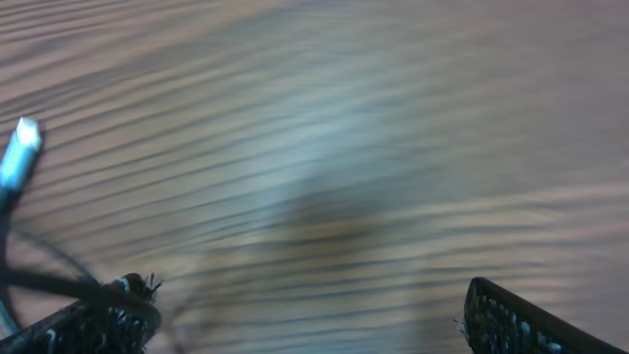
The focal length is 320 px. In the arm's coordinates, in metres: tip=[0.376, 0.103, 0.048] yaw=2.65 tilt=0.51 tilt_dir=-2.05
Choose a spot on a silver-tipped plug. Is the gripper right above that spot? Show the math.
Silver-tipped plug: pixel (25, 144)
Where the gripper would land: (312, 258)
Gap right in the picture ≈ -0.144 m
Gap up in the picture ≈ 0.055 m
Picture right, in the arm's axes = (cos(yaw), sin(yaw)) = (cos(2.65), sin(2.65)) = (-0.882, 0.472)
Picture up, in the arm's axes = (-sin(yaw), cos(yaw)) = (-0.472, -0.882)
Move = gap right × picture right + gap up × picture up = -0.144 × (-0.882, 0.472) + 0.055 × (-0.472, -0.882) = (0.101, -0.116) m
Goal = tip + move = (0.376, 0.103) + (0.101, -0.116) = (0.477, -0.013) m
Length of the move = √(0.101² + (-0.116)²) = 0.154 m
Lined up (within 0.02 m)? 0.154 ≥ 0.02, so no
